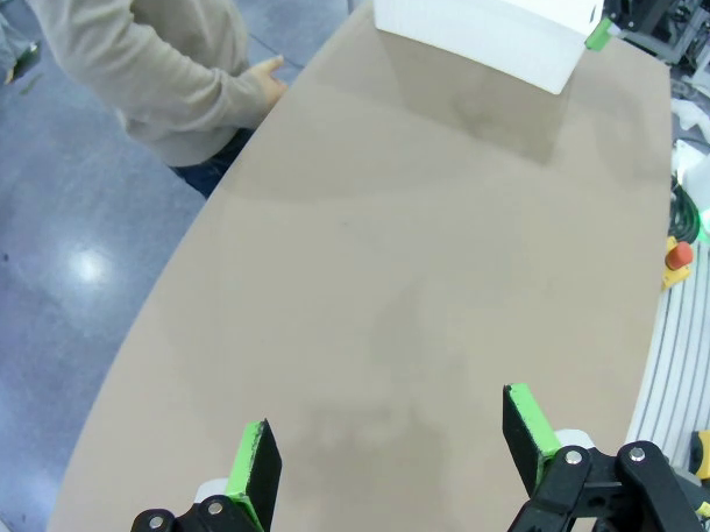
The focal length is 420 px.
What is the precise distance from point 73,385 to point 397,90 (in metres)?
1.547

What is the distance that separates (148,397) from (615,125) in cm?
77.0

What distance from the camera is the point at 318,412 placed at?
43.3 centimetres

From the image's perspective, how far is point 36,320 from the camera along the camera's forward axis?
1.436 meters

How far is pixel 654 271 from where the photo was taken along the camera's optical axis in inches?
18.57

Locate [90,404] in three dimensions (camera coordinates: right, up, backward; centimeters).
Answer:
(-99.4, -51.1, -130.7)

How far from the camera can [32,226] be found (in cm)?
159.9

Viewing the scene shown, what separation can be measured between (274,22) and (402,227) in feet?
6.148

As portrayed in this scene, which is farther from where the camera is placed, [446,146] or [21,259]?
[21,259]

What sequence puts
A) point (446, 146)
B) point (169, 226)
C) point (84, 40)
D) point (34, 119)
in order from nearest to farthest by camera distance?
point (84, 40), point (446, 146), point (169, 226), point (34, 119)

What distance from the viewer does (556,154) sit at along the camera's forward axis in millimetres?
541

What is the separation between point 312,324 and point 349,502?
0.201 metres

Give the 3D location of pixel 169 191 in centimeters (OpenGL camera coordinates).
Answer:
(-75.4, 30.7, -159.3)

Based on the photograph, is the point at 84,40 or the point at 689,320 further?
the point at 689,320

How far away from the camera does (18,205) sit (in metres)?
1.651

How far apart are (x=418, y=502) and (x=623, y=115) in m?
0.647

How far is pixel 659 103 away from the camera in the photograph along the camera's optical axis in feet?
1.906

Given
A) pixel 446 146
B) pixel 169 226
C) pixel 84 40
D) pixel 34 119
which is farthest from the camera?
pixel 34 119

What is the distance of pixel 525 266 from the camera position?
484 millimetres

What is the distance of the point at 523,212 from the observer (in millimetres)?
510

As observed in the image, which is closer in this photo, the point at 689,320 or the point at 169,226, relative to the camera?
the point at 689,320

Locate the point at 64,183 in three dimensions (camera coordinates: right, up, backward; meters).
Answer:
(-1.388, 0.406, -1.665)

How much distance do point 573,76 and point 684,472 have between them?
0.676m
